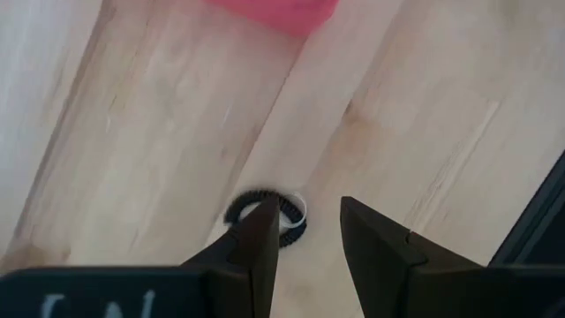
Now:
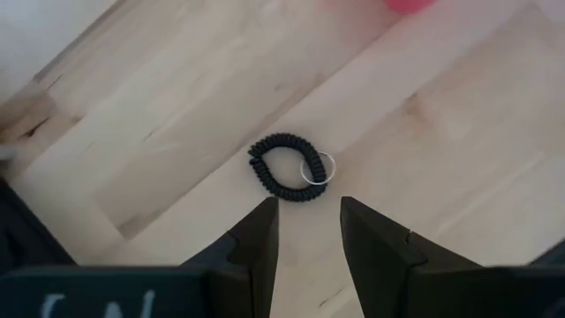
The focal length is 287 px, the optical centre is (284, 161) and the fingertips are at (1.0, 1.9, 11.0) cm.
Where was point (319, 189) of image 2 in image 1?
[299, 229]
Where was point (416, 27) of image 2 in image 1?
[324, 40]
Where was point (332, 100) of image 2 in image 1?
[276, 143]
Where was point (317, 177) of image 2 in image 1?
[294, 218]
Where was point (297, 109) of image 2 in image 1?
[248, 165]
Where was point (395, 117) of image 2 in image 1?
[340, 132]
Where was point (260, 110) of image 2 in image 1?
[217, 179]
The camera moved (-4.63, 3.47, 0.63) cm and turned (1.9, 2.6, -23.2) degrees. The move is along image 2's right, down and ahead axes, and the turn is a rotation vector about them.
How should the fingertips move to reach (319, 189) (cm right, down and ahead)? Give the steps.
Same point in image 1: (299, 229)
Lens distortion: small
Corrected for the turn = (299, 229) rotated by (-1.9, -2.6, 23.2) degrees = (256, 237)
Disparity in x = 256 - 319 = -63 px
Pixels from centre = 256 - 284 = -28 px
Depth = (focal length × move right - pixels from centre × move ahead) / disparity = (287 × (-4.63) - (-28) × 0.63) / (-63) = (-1328.81 - (-17.64)) / (-63) = -1311.17 / (-63) = 20.8 cm
Right of the camera = (x - centre x) × depth / focal length = (319 - 284) × 20.8 / 287 = 2.5 cm
Down from the camera = (y - centre y) × depth / focal length = (189 - 161) × 20.8 / 287 = 2.0 cm
Offset = (right, down, depth) - fingertips = (2.5, 2.0, 20.8) - (1.0, 1.9, 11.0) = (1.5, 0.1, 9.8) cm
Between the fingers? no
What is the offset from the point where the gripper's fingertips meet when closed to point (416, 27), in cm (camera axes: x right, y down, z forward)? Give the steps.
Same point in image 1: (324, 40)
Lens distortion: small
Corrected for the turn = (324, 40) rotated by (-1.9, -2.6, 23.2) degrees = (352, 74)
Disparity in x = 352 - 416 = -64 px
Pixels from centre = 352 - 284 = 68 px
Depth = (focal length × move right - pixels from centre × move ahead) / disparity = (287 × (-4.63) - 68 × 0.63) / (-64) = (-1328.81 - 42.84) / (-64) = -1371.65 / (-64) = 21.4 cm
Right of the camera = (x - centre x) × depth / focal length = (416 - 284) × 21.4 / 287 = 9.8 cm
Down from the camera = (y - centre y) × depth / focal length = (27 - 161) × 21.4 / 287 = -10.0 cm
Offset = (right, down, depth) - fingertips = (9.8, -10.0, 21.4) - (1.0, 1.9, 11.0) = (8.8, -11.9, 10.4) cm
Between the fingers? no
